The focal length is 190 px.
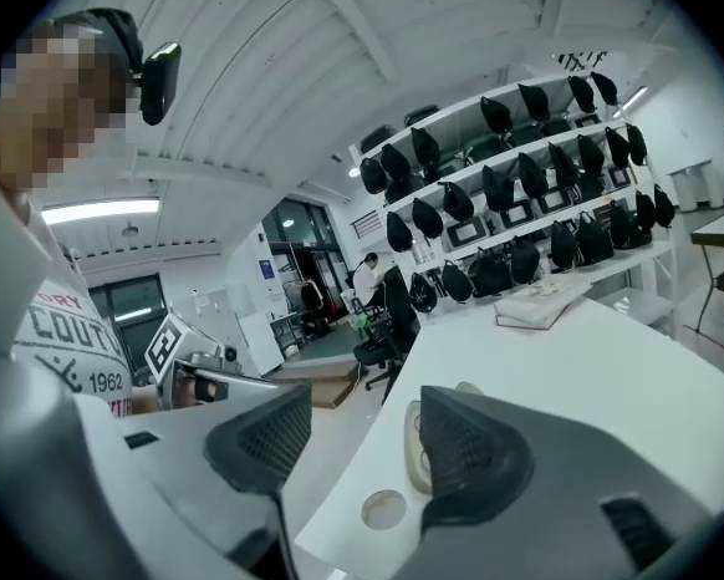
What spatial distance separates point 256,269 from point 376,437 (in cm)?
383.8

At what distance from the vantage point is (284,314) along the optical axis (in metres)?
3.617

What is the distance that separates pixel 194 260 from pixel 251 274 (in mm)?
1060

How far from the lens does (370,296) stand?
2.489m

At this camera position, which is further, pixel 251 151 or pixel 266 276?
pixel 266 276

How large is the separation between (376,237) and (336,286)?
188.8cm

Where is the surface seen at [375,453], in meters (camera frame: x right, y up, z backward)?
(0.021, -0.271, -0.252)

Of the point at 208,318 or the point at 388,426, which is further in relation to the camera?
the point at 208,318

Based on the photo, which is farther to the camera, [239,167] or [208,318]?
[208,318]

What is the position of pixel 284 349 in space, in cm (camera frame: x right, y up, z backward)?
(-139.7, -106.1, -315.7)

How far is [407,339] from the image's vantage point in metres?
1.613

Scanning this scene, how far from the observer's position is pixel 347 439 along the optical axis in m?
1.165

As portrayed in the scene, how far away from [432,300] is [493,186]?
71.2cm

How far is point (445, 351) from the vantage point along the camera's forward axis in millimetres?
506

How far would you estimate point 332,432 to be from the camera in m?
1.290

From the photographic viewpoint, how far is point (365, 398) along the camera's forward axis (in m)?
1.628

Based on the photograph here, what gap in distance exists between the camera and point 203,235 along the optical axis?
2.440m
